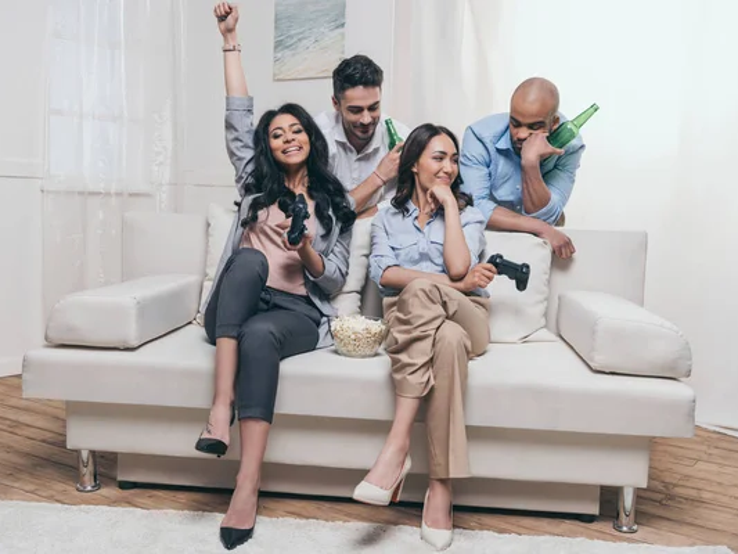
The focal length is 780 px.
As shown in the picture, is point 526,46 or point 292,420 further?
point 526,46

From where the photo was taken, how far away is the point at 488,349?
2.06m

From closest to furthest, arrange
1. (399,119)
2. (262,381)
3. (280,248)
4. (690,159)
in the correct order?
(262,381), (280,248), (690,159), (399,119)

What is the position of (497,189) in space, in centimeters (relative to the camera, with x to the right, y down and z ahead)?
(41, -28, 247)

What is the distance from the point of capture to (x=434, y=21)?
338 cm

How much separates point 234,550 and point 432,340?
24.4 inches

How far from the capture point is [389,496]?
5.43ft

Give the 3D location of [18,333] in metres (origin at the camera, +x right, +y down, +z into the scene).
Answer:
(-1.51, 0.24, 3.35)

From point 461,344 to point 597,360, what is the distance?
330mm

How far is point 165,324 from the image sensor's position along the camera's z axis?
82.0 inches

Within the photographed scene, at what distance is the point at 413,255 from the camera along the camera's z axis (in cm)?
209

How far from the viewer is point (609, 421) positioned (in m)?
1.74

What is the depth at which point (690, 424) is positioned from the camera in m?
1.72

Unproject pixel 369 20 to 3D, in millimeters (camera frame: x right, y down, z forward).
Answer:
(0, -1164, 3525)

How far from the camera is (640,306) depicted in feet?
7.05

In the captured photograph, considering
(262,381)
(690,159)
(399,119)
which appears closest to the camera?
(262,381)

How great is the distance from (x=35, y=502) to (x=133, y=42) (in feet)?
7.47

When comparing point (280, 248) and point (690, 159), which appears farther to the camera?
point (690, 159)

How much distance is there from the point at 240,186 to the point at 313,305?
16.3 inches

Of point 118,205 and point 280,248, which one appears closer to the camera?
point 280,248

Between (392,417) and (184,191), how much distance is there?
8.41 feet

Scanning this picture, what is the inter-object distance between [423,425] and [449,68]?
6.53 ft

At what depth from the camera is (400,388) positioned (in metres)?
1.73
